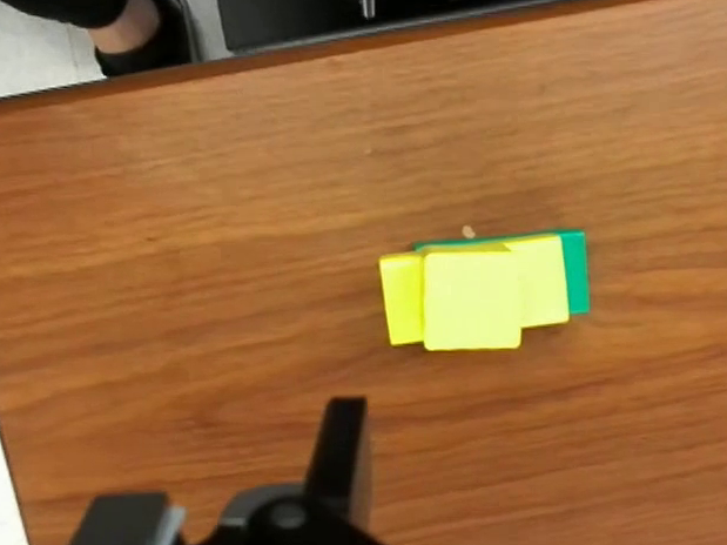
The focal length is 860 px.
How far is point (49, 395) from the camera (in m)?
0.337
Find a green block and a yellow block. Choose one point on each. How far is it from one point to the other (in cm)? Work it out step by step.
Green block: pixel (573, 241), depth ≈ 30.5 cm
Yellow block: pixel (475, 300), depth ≈ 28.5 cm
Gap in the image plane ≈ 4.1 cm
Depth gap = 30.5 - 28.5 = 2.0 cm
Distance = √(gap in the image plane² + depth gap²) = √(4.1² + 2.0²) = 4.6 cm
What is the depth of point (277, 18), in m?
0.974
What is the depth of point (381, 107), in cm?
32.5
